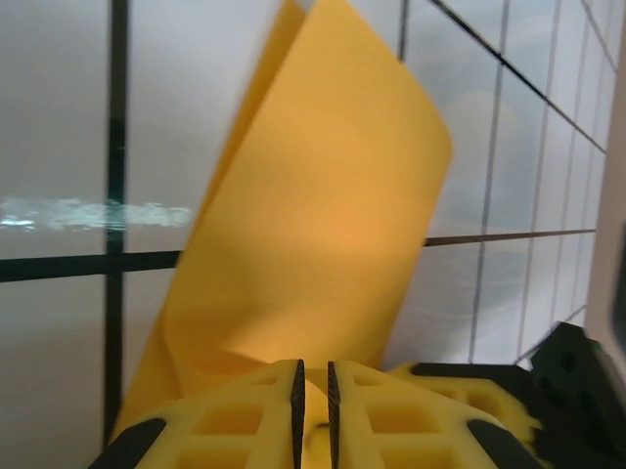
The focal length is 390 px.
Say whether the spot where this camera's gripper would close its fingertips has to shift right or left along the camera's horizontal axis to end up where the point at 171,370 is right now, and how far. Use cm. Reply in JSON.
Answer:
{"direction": "left", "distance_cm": 3.4}

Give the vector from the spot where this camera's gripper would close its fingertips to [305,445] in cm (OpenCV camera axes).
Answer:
(-0.3, 3.3, 3.0)

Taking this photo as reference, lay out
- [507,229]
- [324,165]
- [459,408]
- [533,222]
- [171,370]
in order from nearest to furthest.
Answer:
[459,408]
[171,370]
[324,165]
[507,229]
[533,222]

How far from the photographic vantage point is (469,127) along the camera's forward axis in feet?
0.631

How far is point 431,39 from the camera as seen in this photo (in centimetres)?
15.9

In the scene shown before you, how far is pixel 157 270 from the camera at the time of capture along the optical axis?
0.086 m

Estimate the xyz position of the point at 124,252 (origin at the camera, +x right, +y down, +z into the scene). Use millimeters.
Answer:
(-39, 3, 80)

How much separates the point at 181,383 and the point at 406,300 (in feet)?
0.338

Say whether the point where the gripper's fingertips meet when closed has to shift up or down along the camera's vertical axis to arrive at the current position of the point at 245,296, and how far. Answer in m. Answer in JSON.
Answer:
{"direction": "up", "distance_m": 0.018}

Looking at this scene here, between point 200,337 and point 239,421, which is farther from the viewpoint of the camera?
point 200,337

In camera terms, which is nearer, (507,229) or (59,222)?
(59,222)

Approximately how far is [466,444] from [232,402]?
1.55 inches

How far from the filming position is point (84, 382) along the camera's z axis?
0.077 metres

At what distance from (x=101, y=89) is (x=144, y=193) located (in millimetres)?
22

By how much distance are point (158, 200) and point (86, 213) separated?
0.015 meters

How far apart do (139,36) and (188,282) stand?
2.11 inches

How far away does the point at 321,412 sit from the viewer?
12.6 centimetres

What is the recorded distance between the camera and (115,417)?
0.083 metres

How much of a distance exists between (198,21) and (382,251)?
9.6 centimetres

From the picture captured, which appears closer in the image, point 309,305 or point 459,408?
point 459,408

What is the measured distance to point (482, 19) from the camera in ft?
0.625

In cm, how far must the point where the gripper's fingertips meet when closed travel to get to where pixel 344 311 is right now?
4.2

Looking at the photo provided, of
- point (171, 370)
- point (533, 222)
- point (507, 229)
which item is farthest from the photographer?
point (533, 222)

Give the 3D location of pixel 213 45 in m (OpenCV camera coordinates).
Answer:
(-0.023, -0.045, 0.090)

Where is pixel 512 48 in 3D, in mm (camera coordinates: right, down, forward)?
(117, -110, 223)

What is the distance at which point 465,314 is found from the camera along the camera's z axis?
215 millimetres

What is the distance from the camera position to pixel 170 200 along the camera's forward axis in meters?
0.086
